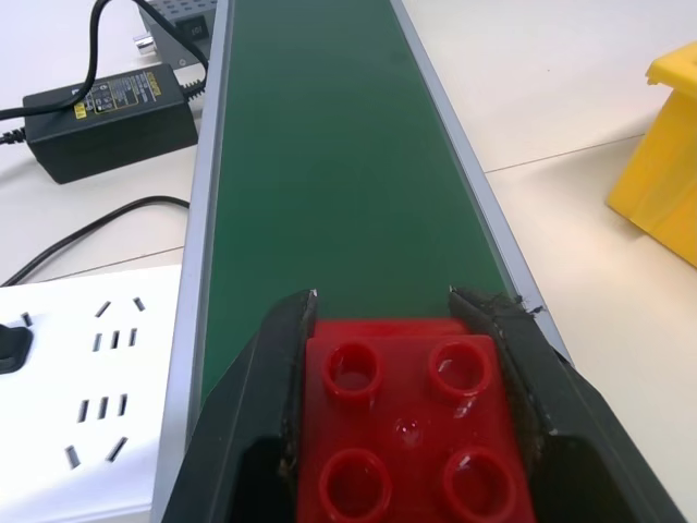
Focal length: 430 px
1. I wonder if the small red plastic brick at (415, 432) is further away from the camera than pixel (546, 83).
no
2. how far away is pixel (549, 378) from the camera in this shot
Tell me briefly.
Looks like 6.9 centimeters.
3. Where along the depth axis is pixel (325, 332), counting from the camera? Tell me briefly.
9.3 centimeters.
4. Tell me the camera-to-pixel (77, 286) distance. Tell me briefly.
18.4 centimeters or so.
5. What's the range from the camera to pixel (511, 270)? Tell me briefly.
Approximately 12.0 centimeters.
